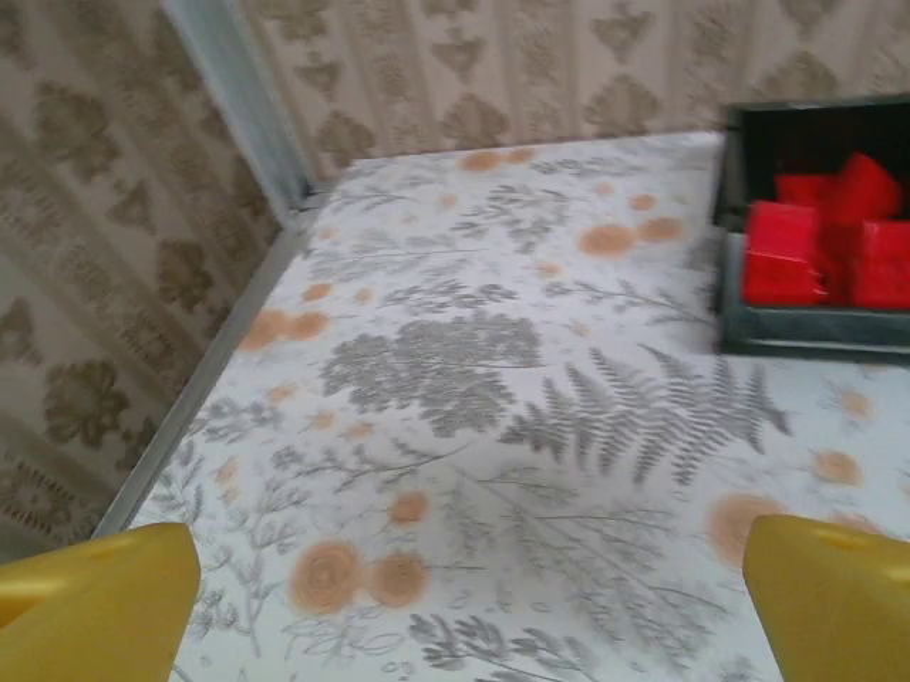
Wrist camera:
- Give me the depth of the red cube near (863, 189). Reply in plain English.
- I'd estimate 34.1 centimetres.
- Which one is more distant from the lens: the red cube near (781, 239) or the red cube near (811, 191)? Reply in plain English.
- I think the red cube near (811, 191).
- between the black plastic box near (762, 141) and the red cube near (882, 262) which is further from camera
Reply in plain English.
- It would be the black plastic box.
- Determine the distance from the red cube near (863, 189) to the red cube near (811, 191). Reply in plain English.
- Looks like 3.7 centimetres.
